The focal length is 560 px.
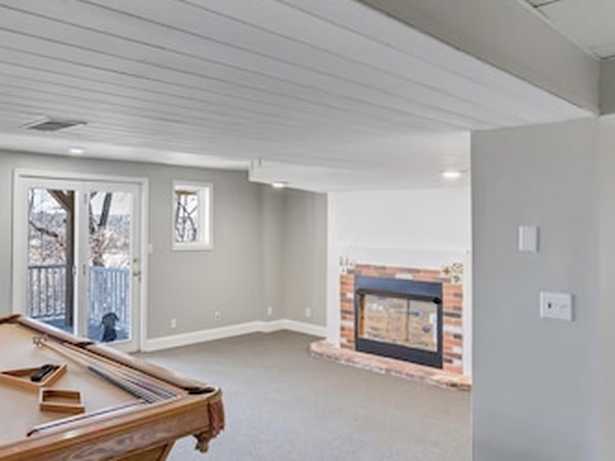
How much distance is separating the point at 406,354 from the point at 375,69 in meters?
5.18

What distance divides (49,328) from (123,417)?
1.75 meters

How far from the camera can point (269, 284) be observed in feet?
25.5

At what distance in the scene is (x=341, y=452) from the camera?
3.97 m

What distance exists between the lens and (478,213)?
289 cm

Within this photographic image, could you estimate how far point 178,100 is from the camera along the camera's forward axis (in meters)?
2.13

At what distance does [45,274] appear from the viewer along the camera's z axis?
18.2 feet

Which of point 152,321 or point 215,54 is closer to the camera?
point 215,54

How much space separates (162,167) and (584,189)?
4.74 meters

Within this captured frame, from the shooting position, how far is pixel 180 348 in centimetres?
647

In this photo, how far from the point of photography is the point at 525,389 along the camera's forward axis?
277 centimetres

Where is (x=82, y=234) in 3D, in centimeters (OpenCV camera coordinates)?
(-241, 4, 570)

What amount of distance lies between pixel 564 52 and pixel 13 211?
4710 millimetres

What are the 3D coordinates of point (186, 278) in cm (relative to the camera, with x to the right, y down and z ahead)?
(-149, 58, 669)

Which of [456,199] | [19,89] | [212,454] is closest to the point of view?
[19,89]

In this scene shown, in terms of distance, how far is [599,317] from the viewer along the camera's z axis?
2.62 m

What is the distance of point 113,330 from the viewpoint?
240 inches

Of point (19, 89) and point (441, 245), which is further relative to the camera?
point (441, 245)

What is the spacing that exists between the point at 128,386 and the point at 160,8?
183cm

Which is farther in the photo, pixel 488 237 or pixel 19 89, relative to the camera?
pixel 488 237

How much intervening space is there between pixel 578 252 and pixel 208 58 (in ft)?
6.08

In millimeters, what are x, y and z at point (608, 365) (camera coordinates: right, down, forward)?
(1257, 576, 2724)

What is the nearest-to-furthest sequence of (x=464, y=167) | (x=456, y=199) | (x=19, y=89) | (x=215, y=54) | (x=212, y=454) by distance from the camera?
(x=215, y=54) → (x=19, y=89) → (x=212, y=454) → (x=464, y=167) → (x=456, y=199)
